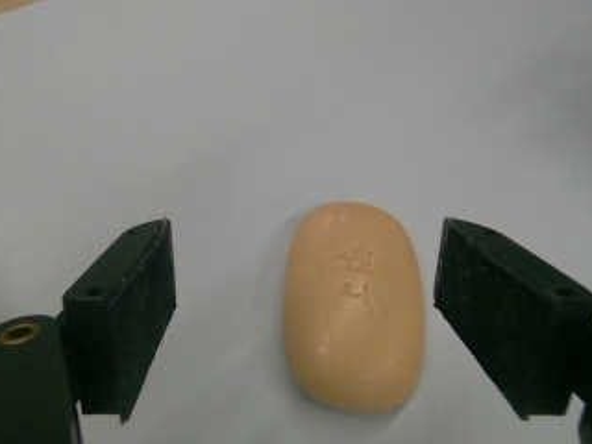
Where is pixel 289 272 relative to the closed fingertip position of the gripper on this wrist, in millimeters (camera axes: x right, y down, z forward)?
(-3, 14, 58)

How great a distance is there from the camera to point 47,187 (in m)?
0.20

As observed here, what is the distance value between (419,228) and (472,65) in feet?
0.52

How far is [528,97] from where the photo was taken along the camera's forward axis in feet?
0.92

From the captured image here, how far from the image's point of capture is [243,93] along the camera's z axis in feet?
0.86

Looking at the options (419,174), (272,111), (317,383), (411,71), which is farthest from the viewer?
(411,71)

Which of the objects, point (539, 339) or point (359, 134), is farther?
point (359, 134)

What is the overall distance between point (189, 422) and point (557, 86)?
1.026 feet

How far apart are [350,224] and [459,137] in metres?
0.12

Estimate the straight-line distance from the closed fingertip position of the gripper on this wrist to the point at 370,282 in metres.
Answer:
0.06

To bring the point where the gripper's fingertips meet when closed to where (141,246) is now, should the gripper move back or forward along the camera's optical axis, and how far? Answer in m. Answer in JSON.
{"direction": "back", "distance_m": 0.030}

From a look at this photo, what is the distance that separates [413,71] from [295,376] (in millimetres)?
228

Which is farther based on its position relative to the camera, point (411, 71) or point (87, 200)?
point (411, 71)

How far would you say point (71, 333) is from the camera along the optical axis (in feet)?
0.21

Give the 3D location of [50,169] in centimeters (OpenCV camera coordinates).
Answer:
(-13.7, -2.9, 21.2)

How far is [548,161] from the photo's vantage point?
248mm

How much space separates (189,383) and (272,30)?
10.17 inches

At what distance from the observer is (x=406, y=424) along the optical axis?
6.24 inches

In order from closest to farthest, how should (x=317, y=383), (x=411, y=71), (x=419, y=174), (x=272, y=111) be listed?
(x=317, y=383) < (x=419, y=174) < (x=272, y=111) < (x=411, y=71)

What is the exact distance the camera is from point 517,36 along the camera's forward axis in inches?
12.80

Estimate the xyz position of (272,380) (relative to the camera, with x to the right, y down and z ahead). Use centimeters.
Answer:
(-1.0, 6.4, 16.2)

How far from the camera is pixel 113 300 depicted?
0.07 metres

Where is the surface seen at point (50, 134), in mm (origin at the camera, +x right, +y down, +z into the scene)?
(-146, -53, 227)

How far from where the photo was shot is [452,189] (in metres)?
0.23

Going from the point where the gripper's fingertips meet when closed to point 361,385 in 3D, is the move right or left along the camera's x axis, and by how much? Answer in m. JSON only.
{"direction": "right", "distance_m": 0.024}

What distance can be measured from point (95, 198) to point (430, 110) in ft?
0.69
